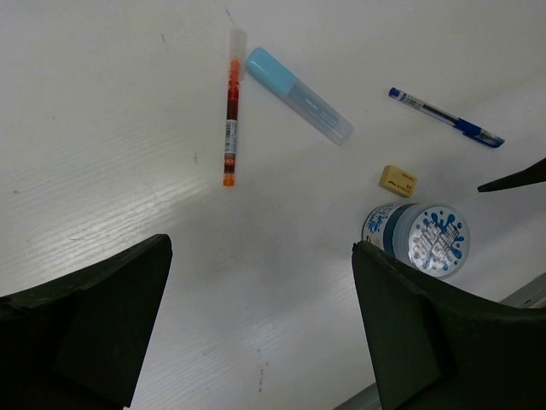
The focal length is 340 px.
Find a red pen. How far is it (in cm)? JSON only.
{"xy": [237, 38], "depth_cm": 30.3}
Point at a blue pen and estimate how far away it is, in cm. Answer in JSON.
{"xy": [473, 131], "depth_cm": 36.1}
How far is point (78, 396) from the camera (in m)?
0.08
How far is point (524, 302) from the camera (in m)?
0.38
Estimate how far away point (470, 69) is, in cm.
36.9
